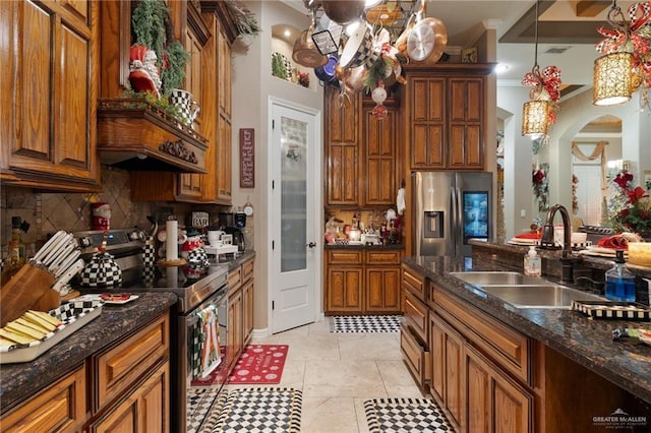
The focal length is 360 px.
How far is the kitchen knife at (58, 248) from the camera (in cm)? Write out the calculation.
Edges: (63, 231), (48, 266)
True size across the line of sight ≈ 15.2 cm
Apparent size = √((63 - 48)² + (266 - 231)²) = 38 px
Distance = focal length × true size / apparent size = 360 × 15.2 / 38 = 144.0 cm
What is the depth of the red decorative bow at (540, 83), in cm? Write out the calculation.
Edges: (521, 83), (561, 83)
True size across the line of sight ≈ 32.2 cm
Apparent size = 561 - 521 = 40 px
Distance = focal length × true size / apparent size = 360 × 32.2 / 40 = 289.8 cm
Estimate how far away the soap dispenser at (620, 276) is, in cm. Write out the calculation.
Edges: (620, 250), (620, 301)
True size across the line of sight ≈ 21.3 cm
Apparent size = 301 - 250 = 51 px
Distance = focal length × true size / apparent size = 360 × 21.3 / 51 = 150.4 cm
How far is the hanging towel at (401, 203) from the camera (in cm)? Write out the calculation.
Edges: (400, 188), (401, 215)
True size across the line of sight ≈ 35.8 cm
Apparent size = √((401 - 400)² + (215 - 188)²) = 27 px
Distance = focal length × true size / apparent size = 360 × 35.8 / 27 = 477.3 cm
